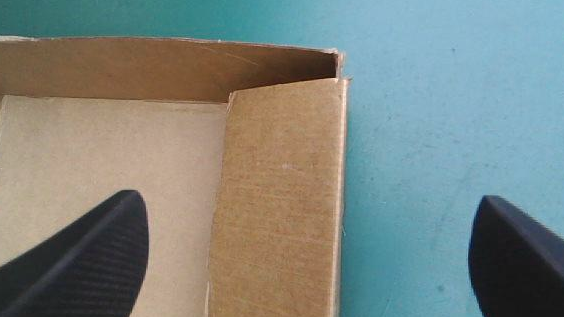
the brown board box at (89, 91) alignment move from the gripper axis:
Left 17 cm, then down 6 cm.
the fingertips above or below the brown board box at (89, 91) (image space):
Below.
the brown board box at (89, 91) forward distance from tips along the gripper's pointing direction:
25 cm.
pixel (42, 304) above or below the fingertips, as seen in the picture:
Below.
